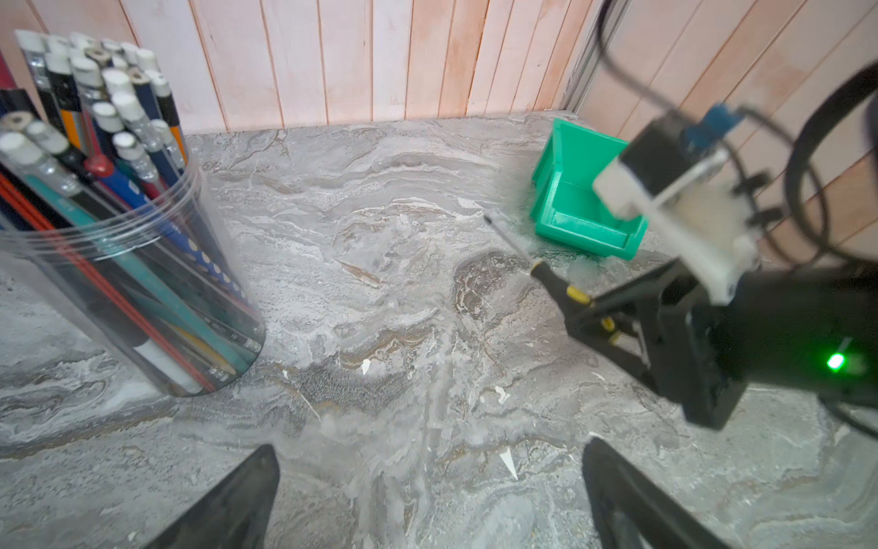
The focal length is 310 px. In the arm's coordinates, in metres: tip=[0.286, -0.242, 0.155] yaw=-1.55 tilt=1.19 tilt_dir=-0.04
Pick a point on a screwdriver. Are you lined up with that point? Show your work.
Screwdriver: at (547, 276)
Spot straight below the gripper: (393, 520)
Offset right in the image ≈ 0.114 m
Offset up in the image ≈ 0.152 m
Image right, in the arm's axes = (cos(yaw), sin(yaw)) = (cos(-1.55), sin(-1.55)) = (0.021, -1.000)
Image up, in the arm's axes = (-sin(yaw), cos(yaw)) = (1.000, 0.021)
Move = offset right × image right + offset up × image up = 0.114 × (0.021, -1.000) + 0.152 × (1.000, 0.021) = (0.154, -0.111) m
New position = tip + move = (0.286, -0.242) + (0.154, -0.111) = (0.440, -0.353) m
Distance to move = √(0.154² + (-0.111)²) = 0.190 m
Lined up (within 0.02 m)? 0.190 ≥ 0.02, so no
